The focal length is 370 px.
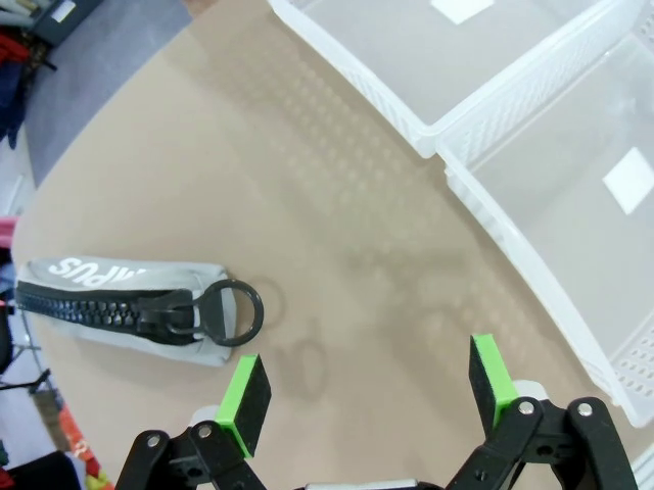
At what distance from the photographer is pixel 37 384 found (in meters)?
1.251

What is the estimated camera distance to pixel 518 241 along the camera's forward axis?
0.171 m

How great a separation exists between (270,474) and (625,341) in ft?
0.982

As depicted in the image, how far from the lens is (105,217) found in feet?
1.050

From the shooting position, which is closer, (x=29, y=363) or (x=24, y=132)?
(x=29, y=363)

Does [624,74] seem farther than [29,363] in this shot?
No

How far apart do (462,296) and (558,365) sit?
92 mm

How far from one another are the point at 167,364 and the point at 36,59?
2.491 meters

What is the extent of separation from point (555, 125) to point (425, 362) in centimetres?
20.6

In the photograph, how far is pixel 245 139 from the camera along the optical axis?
29.2cm

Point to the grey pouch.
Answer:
(113, 302)

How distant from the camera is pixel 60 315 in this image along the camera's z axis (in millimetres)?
207

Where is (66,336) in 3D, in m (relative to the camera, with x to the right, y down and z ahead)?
(-0.280, 0.091, 0.321)

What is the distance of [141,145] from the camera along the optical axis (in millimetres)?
319

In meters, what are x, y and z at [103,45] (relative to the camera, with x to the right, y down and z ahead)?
(-1.289, -1.183, 1.611)

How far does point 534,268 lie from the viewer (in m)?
0.171

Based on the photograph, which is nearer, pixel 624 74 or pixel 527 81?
pixel 527 81

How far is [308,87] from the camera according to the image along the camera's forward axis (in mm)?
285
